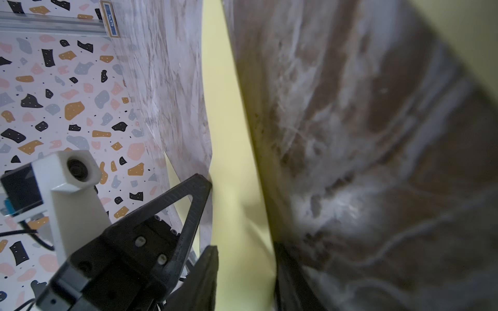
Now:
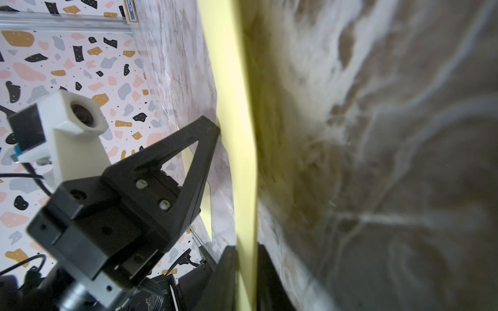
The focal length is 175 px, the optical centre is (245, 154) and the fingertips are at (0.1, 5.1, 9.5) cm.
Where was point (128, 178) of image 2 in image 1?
[128, 237]
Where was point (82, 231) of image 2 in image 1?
[91, 302]
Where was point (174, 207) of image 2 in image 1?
[171, 261]
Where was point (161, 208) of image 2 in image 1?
[159, 264]
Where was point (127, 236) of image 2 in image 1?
[128, 295]
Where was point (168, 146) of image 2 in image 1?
[164, 204]
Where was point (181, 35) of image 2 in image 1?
[173, 89]
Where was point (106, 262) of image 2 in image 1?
out of view
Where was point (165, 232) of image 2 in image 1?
[162, 285]
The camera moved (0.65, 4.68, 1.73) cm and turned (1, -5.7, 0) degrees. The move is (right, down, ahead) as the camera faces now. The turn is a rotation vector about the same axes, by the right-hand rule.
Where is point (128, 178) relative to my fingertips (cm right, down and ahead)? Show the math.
Match in image 1: (128, 237)
Lens distortion: small
With the camera's turn undone = (128, 237) rotated by (-1, 5.7, 0) degrees = (151, 236)
Disparity in y = 236 − 178 = 58 px
Pixels from centre = 236 − 154 = 82 px
Depth = (focal length × move down − pixels from centre × move ahead) / disparity = (175 × 4.68 − 82 × 1.73) / 58 = (819 − 141.86) / 58 = 677.14 / 58 = 11.7 cm
Right of the camera = (x − centre x) × depth / focal length = (128 − 245) × 11.7 / 175 = -7.8 cm
Down from the camera = (y − centre y) × depth / focal length = (178 − 154) × 11.7 / 175 = 1.6 cm
Offset = (right, down, depth) − fingertips = (-7.8, 1.6, 11.7) − (0.1, 5.1, 9.5) = (-7.9, -3.5, 2.2) cm
Between the fingers? no
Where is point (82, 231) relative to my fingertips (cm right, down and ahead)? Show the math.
Match in image 1: (91, 302)
Lens distortion: small, but non-square pixels can throw off triangulation
Estimated depth ≈ 9.2 cm
Right of the camera ≈ -8.6 cm
Down from the camera ≈ 3.8 cm
Offset = (right, down, depth) − fingertips = (-8.6, 3.8, 9.2) − (0.1, 5.1, 9.5) = (-8.7, -1.3, -0.3) cm
Between the fingers? no
